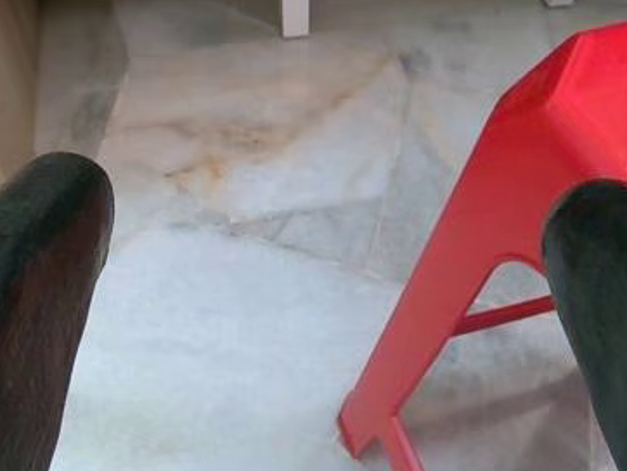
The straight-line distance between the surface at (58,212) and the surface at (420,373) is forty centimetres.
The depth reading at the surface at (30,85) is eighty-nine centimetres.
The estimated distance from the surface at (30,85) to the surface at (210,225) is thirty-three centimetres.
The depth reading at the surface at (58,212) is eight centimetres.
